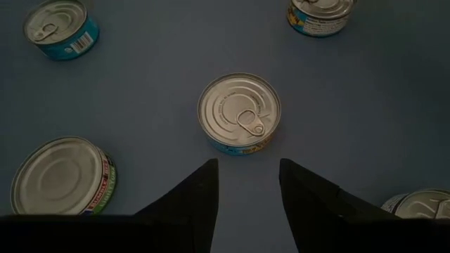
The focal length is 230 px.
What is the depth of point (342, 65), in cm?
28.8
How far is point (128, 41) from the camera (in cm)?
32.3
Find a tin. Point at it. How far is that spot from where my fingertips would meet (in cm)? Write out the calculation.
Where the fingertips would meet: at (249, 167), depth ≈ 10.9 cm
Tin: at (239, 112), depth ≈ 23.5 cm
Forward = object depth - fingertip depth = 23.5 - 10.9 = 12.6 cm
Right of the fingertips ≈ 0.2 cm
Down from the fingertips ≈ -3.5 cm
Total distance = √(forward² + right² + down²) = √(12.6² + 0.2² + (-3.5)²) = 13.1 cm
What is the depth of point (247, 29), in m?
0.320
